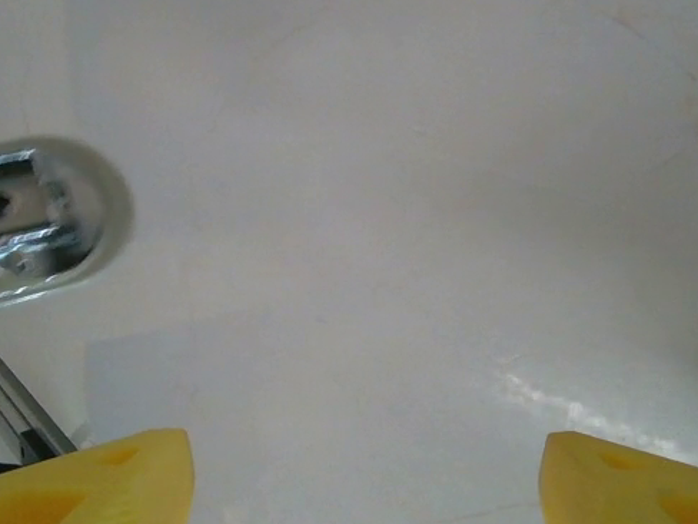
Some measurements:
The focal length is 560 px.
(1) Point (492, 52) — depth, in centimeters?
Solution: The depth is 12.5 centimeters.
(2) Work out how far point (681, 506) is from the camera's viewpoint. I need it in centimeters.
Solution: About 6.9 centimeters from the camera.
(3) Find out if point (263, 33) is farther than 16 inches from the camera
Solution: no
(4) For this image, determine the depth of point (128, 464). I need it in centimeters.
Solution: Estimated at 7.7 centimeters.
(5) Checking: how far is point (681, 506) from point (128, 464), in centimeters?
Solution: The distance is about 7.2 centimeters.
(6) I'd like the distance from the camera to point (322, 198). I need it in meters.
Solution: About 0.172 meters from the camera.
